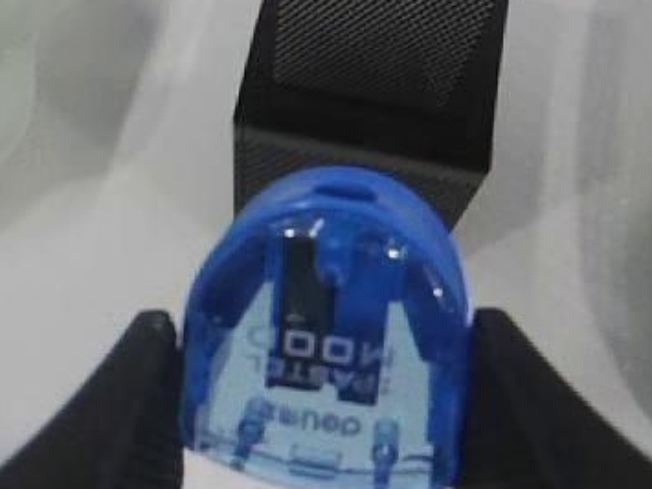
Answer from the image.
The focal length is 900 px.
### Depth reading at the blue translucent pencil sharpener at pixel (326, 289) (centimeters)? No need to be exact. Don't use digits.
eleven centimetres

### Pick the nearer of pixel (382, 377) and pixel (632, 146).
pixel (382, 377)

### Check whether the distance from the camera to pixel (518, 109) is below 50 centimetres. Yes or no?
yes

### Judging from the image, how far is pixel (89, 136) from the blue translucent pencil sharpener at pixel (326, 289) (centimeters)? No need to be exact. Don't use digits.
twenty-seven centimetres

